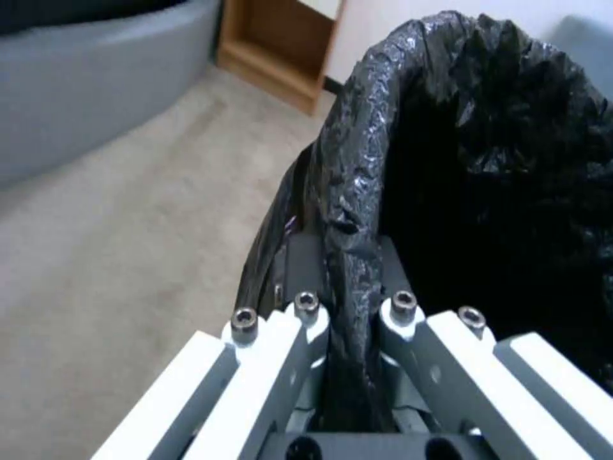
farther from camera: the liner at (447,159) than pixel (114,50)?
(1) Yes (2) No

(2) No

